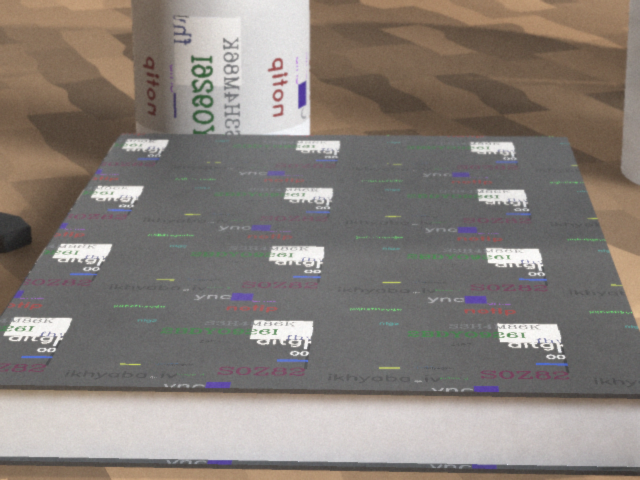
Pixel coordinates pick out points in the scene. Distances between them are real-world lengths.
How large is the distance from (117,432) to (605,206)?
21.9cm

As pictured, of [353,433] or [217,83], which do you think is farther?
[217,83]

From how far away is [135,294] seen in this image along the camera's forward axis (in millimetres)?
381

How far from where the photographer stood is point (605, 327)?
359 mm

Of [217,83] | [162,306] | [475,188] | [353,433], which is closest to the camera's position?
[353,433]

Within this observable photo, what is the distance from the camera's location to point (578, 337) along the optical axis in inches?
13.92

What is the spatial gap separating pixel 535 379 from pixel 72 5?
1.847 ft

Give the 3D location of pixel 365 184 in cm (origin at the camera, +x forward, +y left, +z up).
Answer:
(46.7, -1.3, 1.5)

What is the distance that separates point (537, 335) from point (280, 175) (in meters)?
0.139

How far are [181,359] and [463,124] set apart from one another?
283 millimetres

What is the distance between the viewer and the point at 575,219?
434 millimetres

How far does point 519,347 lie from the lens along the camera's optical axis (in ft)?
1.142

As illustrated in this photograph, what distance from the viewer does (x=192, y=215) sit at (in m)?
0.439

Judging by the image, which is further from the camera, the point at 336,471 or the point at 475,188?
the point at 475,188

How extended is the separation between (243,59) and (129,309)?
16.8 cm

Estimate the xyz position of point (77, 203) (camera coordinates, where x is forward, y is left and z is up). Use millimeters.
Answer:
(450, 65, 10)

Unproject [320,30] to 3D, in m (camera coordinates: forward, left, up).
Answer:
(0.781, 0.000, 0.097)

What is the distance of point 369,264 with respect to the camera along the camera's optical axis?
40.0 centimetres

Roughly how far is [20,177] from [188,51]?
2.76 inches

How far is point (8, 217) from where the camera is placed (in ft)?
1.543

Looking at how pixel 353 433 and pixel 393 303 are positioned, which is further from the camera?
pixel 393 303

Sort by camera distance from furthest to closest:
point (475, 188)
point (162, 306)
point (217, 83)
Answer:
point (217, 83)
point (475, 188)
point (162, 306)

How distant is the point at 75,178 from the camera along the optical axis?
0.539m
